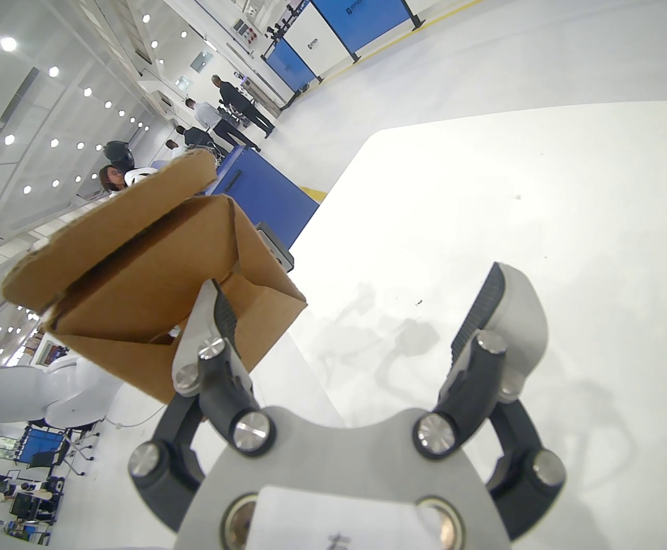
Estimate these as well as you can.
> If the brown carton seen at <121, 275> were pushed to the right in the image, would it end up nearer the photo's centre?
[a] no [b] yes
b
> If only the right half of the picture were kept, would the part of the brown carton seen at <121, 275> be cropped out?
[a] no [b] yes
b
